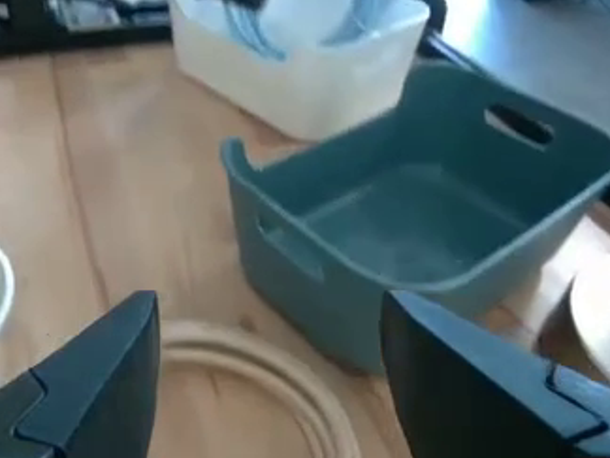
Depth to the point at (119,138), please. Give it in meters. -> 0.453 m.
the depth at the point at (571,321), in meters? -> 0.319 m.
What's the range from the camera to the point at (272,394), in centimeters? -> 29.9 cm.
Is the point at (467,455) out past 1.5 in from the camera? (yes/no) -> Yes.
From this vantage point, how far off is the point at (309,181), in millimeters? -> 388 mm.
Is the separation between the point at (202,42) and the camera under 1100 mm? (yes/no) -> Yes.
